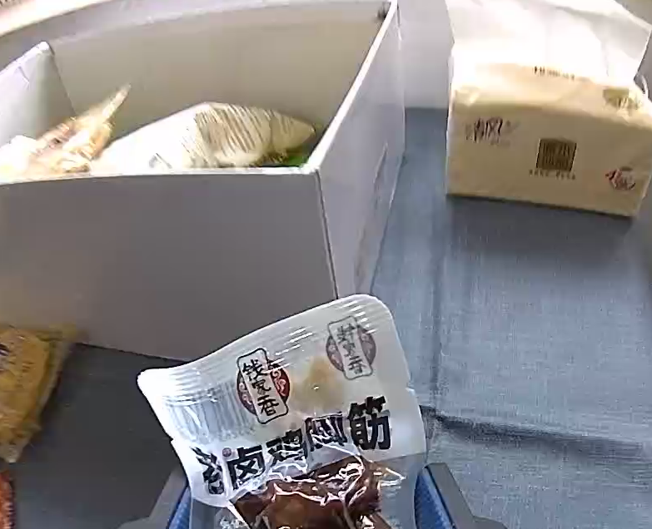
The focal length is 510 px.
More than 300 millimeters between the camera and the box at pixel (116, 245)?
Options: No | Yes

No

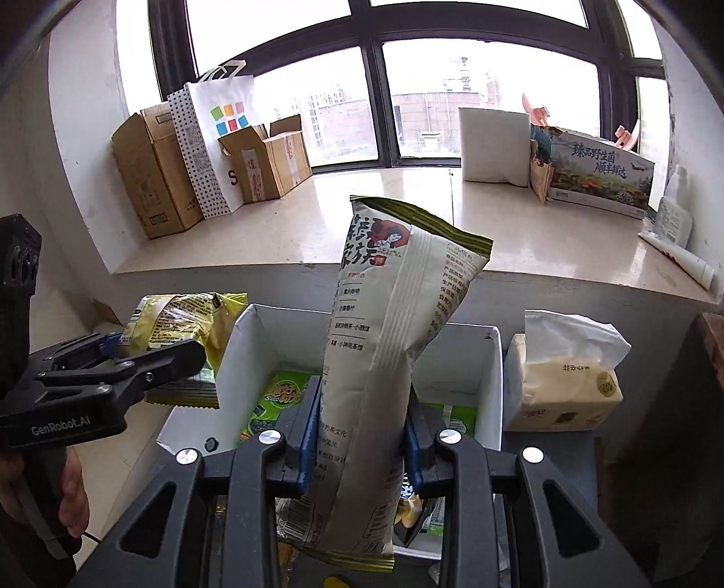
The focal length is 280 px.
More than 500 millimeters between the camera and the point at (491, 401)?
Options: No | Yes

No

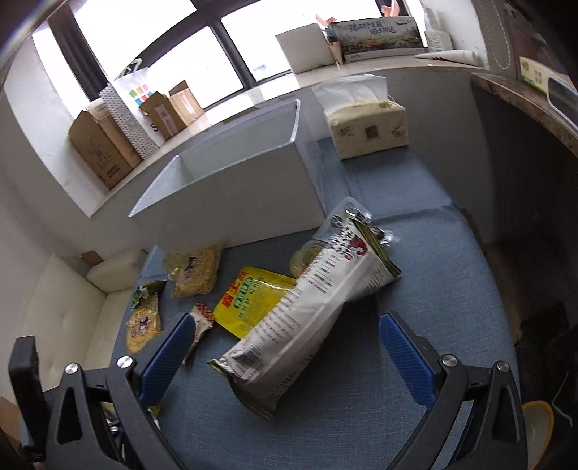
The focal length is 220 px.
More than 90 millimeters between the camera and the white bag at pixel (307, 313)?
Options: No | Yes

Yes

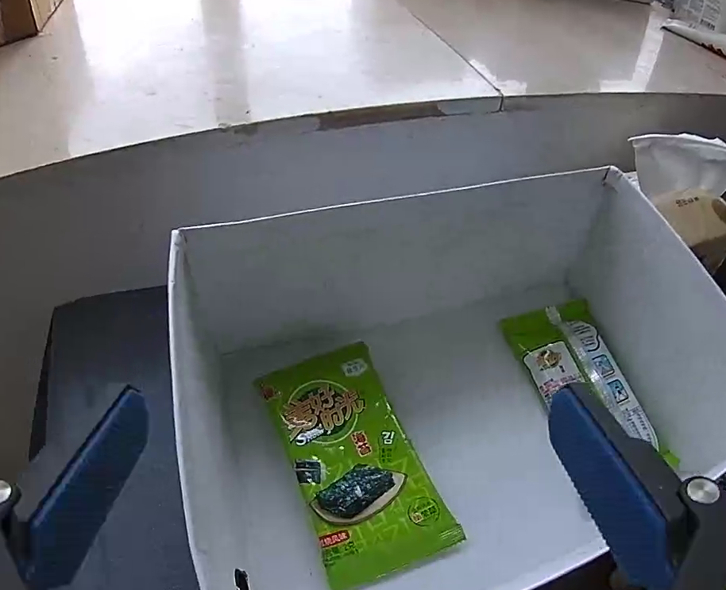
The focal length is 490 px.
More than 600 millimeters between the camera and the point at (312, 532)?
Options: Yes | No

No

